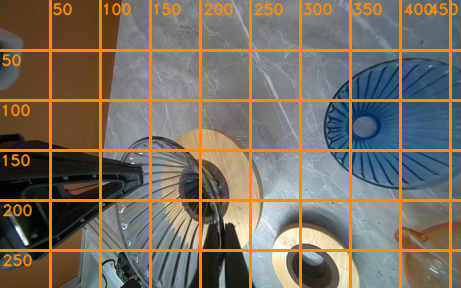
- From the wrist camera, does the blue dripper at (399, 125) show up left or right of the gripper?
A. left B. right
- B
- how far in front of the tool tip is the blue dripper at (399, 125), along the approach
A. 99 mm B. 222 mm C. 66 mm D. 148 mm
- A
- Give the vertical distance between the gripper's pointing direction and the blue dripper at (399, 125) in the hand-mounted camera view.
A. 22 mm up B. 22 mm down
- A
